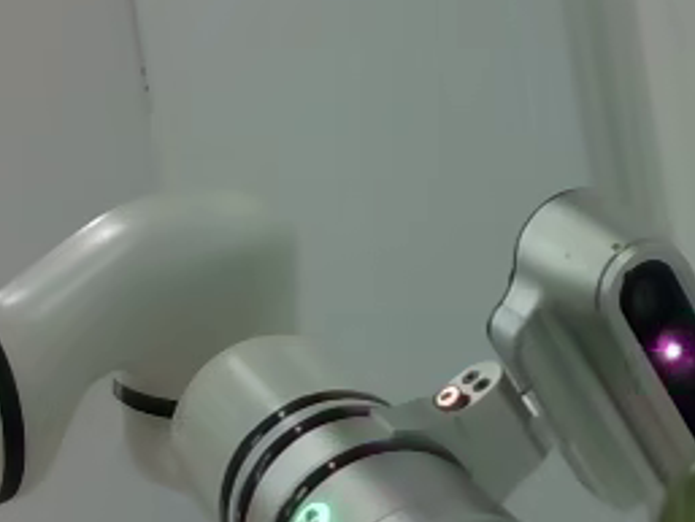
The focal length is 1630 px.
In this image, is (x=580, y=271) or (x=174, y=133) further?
(x=174, y=133)

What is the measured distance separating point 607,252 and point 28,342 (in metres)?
0.166

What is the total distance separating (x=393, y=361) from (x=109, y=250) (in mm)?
878

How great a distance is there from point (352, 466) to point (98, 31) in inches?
41.25

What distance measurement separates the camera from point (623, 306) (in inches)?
14.02

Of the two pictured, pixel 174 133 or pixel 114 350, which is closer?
pixel 114 350

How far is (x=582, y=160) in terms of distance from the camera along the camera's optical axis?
132.0cm

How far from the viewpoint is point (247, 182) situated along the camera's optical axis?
53.39 inches

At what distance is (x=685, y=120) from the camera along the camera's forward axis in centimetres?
109.7

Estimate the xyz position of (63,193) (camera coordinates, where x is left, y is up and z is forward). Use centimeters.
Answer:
(22.9, 5.4, 137.4)

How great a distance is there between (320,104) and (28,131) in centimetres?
23.9

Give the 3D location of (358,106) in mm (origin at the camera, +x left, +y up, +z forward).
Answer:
(-9, 125, 1346)

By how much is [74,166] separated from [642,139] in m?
0.472

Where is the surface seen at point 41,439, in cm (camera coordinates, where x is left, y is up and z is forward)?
(8.1, -4.8, 44.6)

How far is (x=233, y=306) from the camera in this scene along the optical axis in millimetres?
466

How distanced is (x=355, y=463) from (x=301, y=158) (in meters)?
0.975

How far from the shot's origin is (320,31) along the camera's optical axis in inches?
53.45

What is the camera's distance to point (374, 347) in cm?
133.1

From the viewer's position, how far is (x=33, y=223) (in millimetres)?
1372

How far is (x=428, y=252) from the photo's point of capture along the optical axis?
4.355ft
